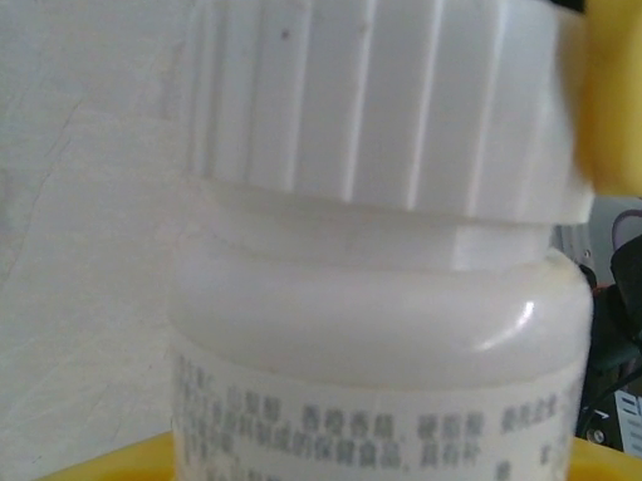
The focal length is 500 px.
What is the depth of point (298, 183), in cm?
4.9
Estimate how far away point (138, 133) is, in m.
0.367
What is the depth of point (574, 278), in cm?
5.8
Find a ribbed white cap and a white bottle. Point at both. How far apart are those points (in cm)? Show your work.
Ribbed white cap: at (386, 89), depth ≈ 4.6 cm
White bottle: at (380, 320), depth ≈ 4.8 cm
Offset in the image plane ≈ 2.2 cm
Depth offset = 4.8 - 4.6 = 0.2 cm
Total distance = √(offset in the image plane² + depth offset²) = √(2.2² + 0.2²) = 2.2 cm
